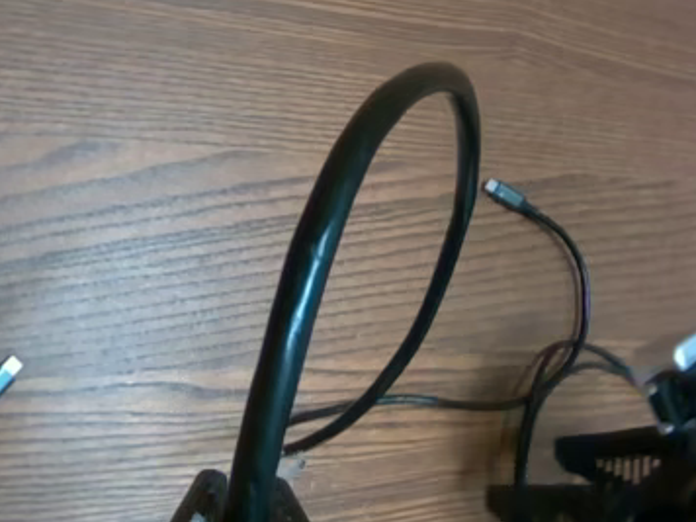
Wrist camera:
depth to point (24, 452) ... 10.8 inches.
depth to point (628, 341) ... 19.4 inches.
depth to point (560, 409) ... 17.6 inches.
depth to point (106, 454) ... 11.5 inches.
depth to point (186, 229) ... 13.1 inches.
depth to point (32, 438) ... 10.9 inches.
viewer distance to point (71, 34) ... 12.4 inches.
